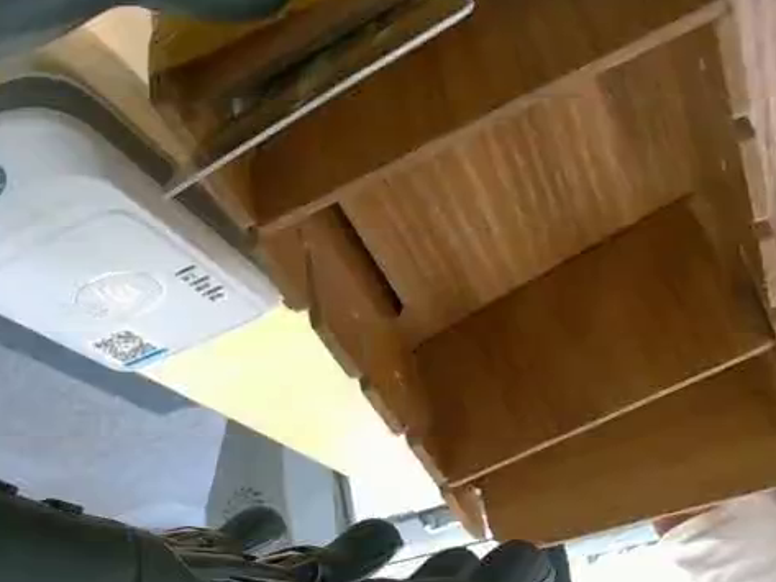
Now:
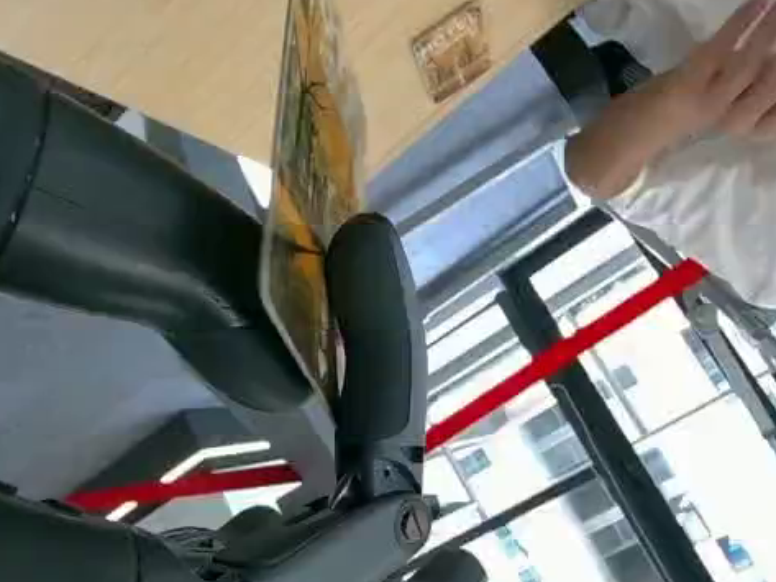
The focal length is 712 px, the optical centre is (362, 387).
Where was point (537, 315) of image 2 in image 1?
[552, 554]
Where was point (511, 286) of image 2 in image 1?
hidden
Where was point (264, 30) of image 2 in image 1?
hidden
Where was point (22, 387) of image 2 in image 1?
[45, 466]
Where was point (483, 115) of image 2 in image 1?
hidden
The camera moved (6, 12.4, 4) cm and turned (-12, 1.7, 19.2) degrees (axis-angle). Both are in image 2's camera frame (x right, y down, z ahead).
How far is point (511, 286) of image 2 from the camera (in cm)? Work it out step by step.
Match in image 1: hidden, so can't triangulate
Depth by eye ≈ 384.9 cm
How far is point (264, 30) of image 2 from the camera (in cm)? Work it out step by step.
Match in image 1: hidden, so can't triangulate
Depth by eye ≈ 43.4 cm
